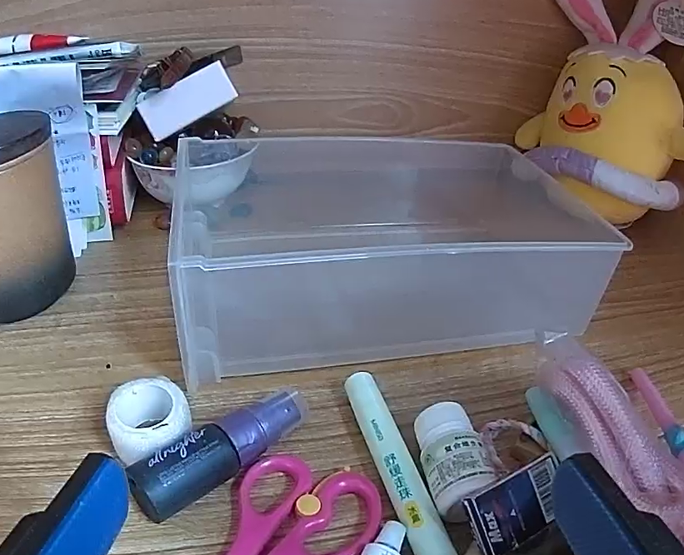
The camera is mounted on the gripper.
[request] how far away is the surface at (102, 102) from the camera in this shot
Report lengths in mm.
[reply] roughly 317 millimetres
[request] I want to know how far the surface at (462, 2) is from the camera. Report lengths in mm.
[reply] roughly 435 millimetres
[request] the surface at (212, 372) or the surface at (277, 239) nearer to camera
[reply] the surface at (212, 372)
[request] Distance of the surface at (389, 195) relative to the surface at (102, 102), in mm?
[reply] roughly 226 millimetres
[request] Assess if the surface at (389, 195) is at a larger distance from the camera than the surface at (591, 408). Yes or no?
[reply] yes
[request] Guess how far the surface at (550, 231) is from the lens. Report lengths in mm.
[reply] roughly 350 millimetres
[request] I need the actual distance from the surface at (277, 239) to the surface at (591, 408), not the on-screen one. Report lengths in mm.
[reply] roughly 254 millimetres
